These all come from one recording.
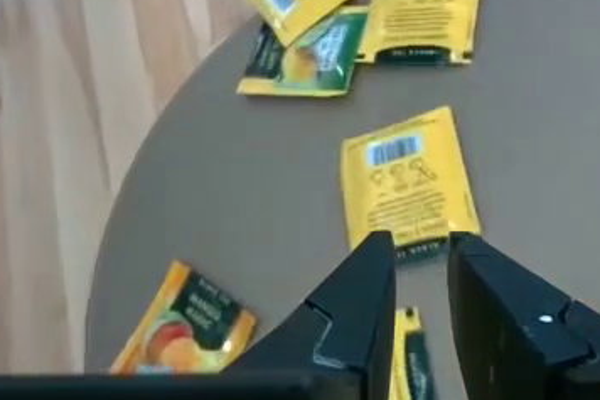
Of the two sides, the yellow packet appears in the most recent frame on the right.
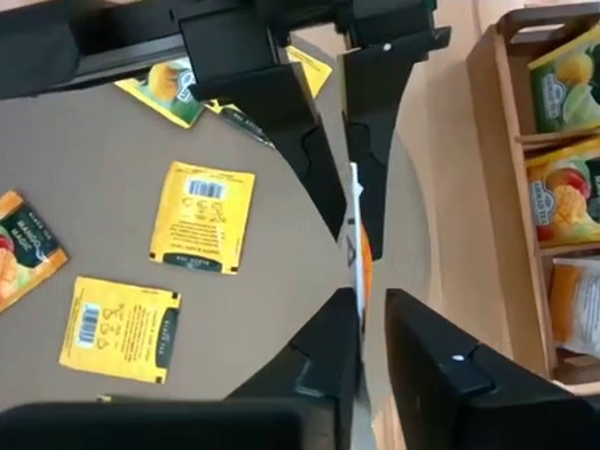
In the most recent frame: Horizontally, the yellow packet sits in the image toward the left.
